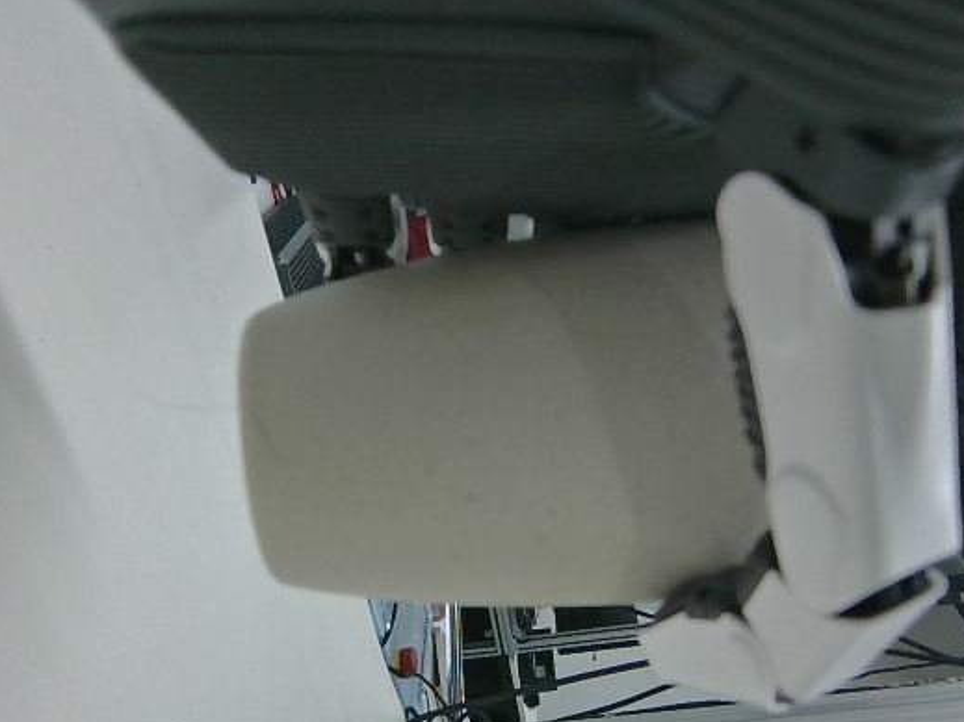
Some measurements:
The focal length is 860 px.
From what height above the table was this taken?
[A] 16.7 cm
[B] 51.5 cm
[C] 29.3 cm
A

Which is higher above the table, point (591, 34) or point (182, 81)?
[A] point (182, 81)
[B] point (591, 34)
B

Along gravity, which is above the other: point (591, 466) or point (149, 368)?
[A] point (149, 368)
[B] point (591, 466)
B

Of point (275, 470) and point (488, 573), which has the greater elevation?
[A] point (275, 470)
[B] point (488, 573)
B

